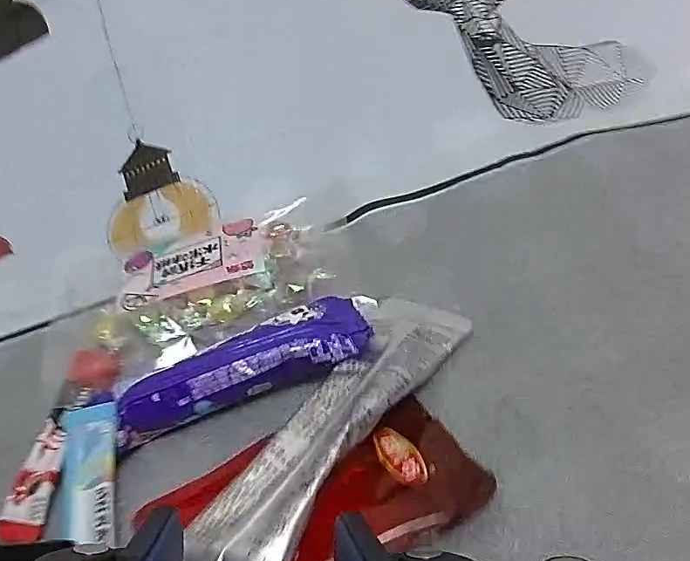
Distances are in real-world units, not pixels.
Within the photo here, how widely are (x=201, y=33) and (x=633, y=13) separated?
298 mm

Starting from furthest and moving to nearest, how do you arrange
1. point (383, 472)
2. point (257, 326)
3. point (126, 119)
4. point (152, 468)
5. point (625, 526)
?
point (126, 119), point (257, 326), point (152, 468), point (383, 472), point (625, 526)

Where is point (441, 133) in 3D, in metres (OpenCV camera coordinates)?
(0.057, -0.086, 0.374)

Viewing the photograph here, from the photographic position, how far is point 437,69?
0.39m

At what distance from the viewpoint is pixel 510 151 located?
14.05 inches

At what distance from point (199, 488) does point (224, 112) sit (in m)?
0.23

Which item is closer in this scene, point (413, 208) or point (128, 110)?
point (413, 208)

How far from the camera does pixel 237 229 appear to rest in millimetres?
322

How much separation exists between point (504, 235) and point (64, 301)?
0.23 m

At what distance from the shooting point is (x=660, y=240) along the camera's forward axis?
0.28 m

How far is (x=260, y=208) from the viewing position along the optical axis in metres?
0.36

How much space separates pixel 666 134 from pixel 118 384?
324mm

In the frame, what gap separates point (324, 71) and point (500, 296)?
19.1cm

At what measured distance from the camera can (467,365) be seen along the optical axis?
0.25m

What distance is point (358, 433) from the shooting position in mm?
215

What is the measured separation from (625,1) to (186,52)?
1.010 feet

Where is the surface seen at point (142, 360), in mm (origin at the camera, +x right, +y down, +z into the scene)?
(-88, 34, 274)

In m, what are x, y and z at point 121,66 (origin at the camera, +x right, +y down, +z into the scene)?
(-0.137, -0.139, 0.384)

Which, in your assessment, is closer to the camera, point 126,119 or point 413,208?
point 413,208

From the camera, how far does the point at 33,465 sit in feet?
0.80

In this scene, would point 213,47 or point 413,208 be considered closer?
point 413,208

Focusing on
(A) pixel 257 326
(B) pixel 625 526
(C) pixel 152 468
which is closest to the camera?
(B) pixel 625 526

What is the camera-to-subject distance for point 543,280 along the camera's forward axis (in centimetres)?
27.5
